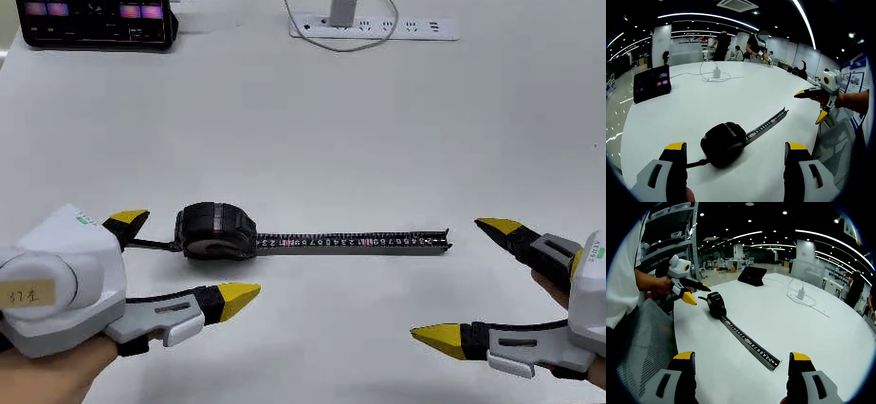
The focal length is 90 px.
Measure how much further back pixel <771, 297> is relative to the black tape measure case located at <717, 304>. 150 millimeters
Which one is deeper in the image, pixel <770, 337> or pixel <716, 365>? pixel <770, 337>
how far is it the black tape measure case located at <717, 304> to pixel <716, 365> 194 millimeters
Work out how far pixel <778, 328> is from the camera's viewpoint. 269 millimeters
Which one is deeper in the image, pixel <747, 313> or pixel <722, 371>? pixel <747, 313>
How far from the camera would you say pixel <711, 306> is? 324 millimeters
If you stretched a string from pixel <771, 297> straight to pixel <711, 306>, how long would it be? 301 millimeters
